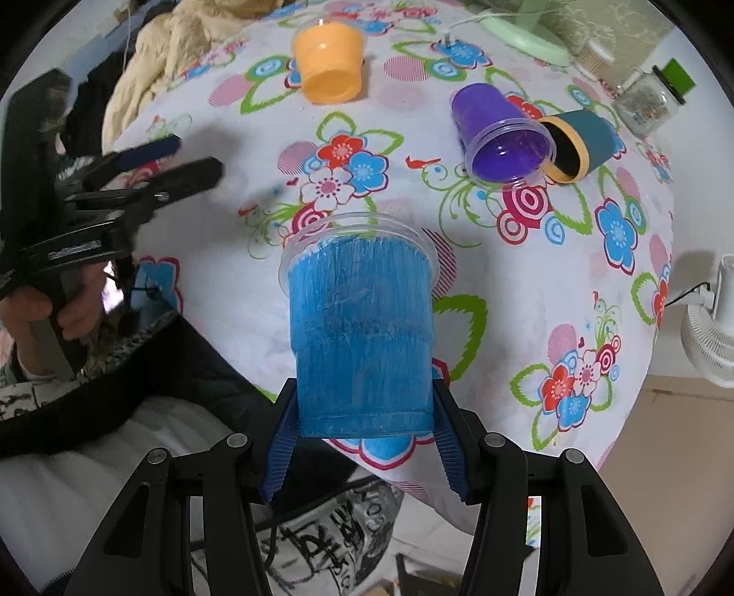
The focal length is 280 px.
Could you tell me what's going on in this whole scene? A table with a bright floral cloth is seen from above, with several colourful cups on it, including orange, purple and teal ones. A black gripper is in the foreground, and a hand on the left is near another black gripper-like device. A glass jar and a pale green base sit toward the back of the table, and a white fan is off to the right.
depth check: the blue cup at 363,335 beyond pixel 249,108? nope
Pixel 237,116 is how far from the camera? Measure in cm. 21.6
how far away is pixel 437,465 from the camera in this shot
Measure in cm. 18.7
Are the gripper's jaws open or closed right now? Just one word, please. Open
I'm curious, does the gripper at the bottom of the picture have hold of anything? Yes, it is holding a blue cup with a clear rim between its jaws.
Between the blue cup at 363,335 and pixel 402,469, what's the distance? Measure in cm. 14.7
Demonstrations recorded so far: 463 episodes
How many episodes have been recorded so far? So far, 463 episodes have been recorded.
